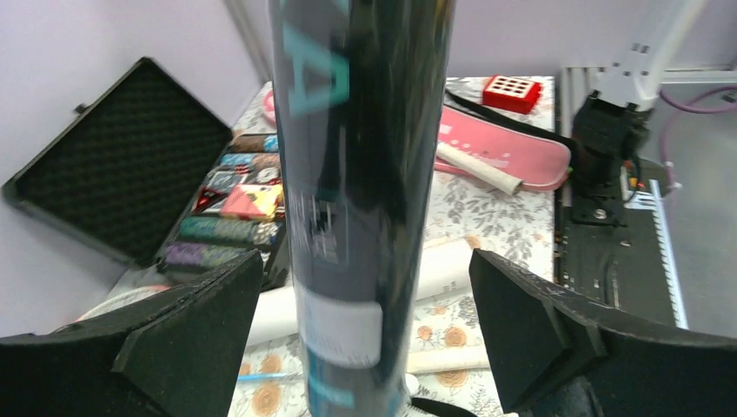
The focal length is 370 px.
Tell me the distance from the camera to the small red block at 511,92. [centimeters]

The depth is 72.0 cm.

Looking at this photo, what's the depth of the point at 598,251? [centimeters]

Around 51.2 cm.

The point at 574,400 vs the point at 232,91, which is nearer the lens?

Going with the point at 574,400.

